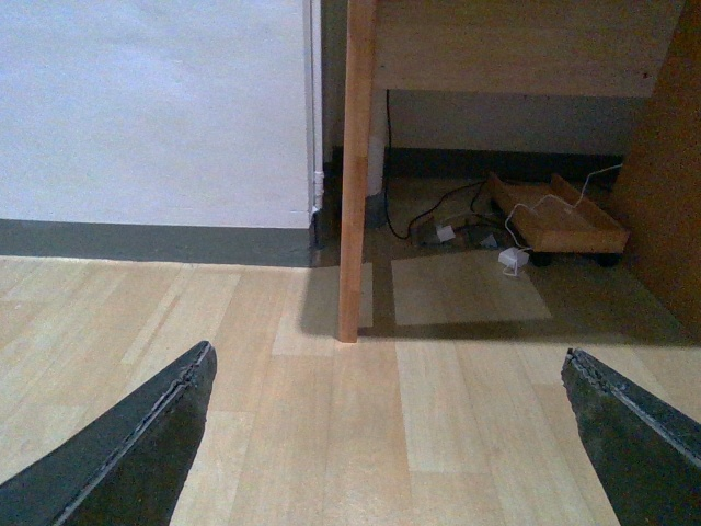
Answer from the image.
Input: Is the spot at pixel column 114, row 421 nearer to the camera than the spot at pixel column 220, row 478, or the other way round?
Output: The spot at pixel column 114, row 421 is closest.
Input: how far the spot at pixel column 114, row 421 from the spot at pixel column 220, row 478
Use centimetres.
Output: approx 65.0 centimetres
Input: Using depth, how far is the spot at pixel column 445, row 503 from the spot at pixel column 236, row 481 in centimetres?
Output: My estimate is 30.3 centimetres.
Input: How much greater is the camera distance to the spot at pixel column 122, row 320 than to the spot at pixel column 445, row 503 in centimetres?
Output: 31.2 centimetres, approximately.
Input: Estimate depth: the spot at pixel column 374, row 408. Use centimetres.
Output: Close to 75.9 centimetres.
